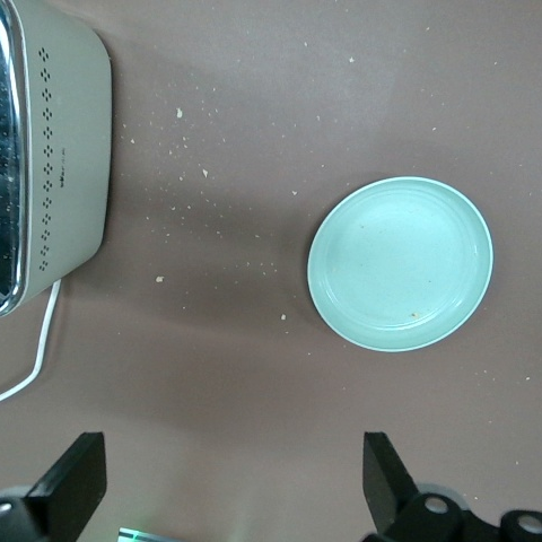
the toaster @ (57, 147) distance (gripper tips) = 0.282 metres.
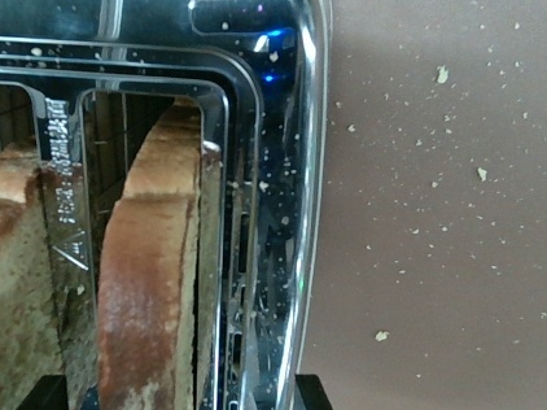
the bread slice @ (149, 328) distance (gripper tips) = 0.063 metres.
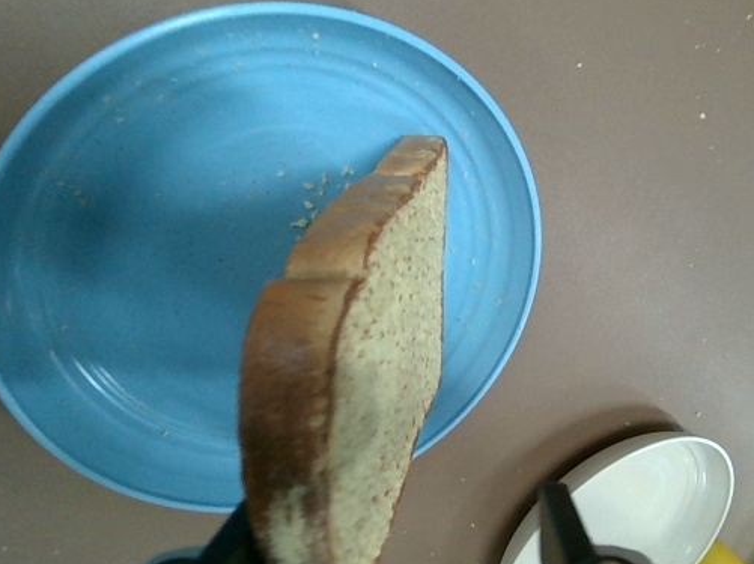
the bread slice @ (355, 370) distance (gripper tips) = 0.076 metres.
